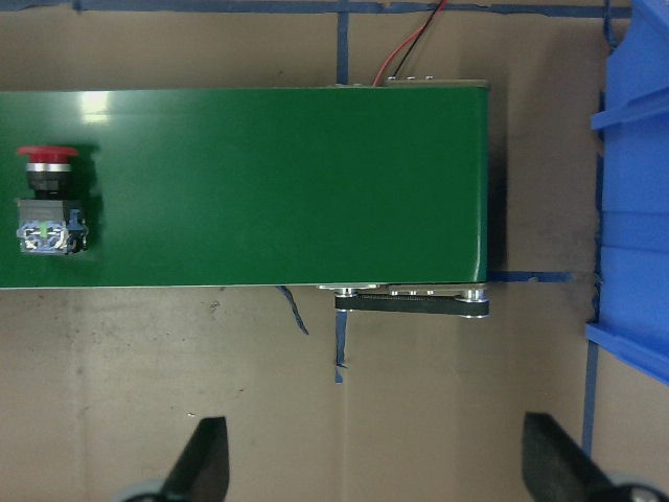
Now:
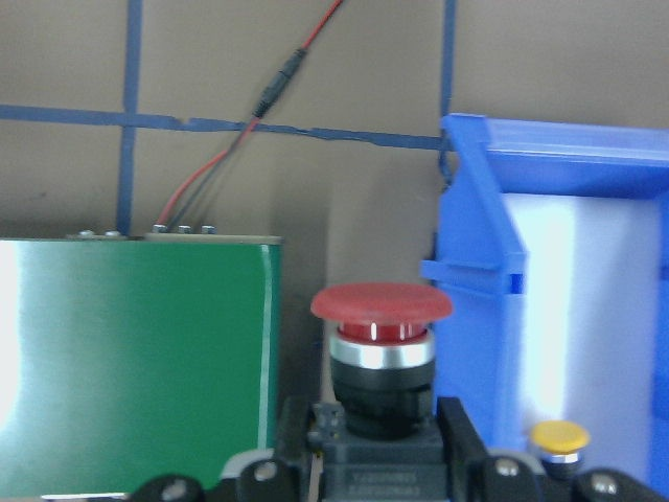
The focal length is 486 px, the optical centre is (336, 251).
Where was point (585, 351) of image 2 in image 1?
out of view
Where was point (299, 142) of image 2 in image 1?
[482, 17]
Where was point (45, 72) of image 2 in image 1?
out of view
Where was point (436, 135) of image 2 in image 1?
[601, 4]
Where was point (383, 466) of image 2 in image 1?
out of view
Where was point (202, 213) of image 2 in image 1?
[403, 82]
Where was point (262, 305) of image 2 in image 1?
[475, 137]
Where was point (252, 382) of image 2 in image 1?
[467, 199]
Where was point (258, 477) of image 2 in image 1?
on the gripper
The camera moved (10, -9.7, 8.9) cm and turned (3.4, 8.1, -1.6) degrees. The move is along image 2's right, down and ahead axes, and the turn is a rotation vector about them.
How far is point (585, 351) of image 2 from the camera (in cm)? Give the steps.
Same point in image 1: out of view, so can't triangulate
Depth by eye: about 37.4 cm
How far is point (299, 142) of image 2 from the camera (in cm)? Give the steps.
Same point in image 1: (482, 17)
Lens distortion: small
Corrected for the turn = (482, 17) rotated by (-3.4, -8.1, 1.6) degrees = (413, 61)
Parallax in x = 413 - 299 = 114 px
Pixels from centre = 413 - 336 = 77 px
Depth = (focal length * move right - pixels from centre * move ahead) / parallax = (486 * 10 - 77 * 8.9) / 114 = (4860 - 685.3) / 114 = 4174.7 / 114 = 36.6 cm
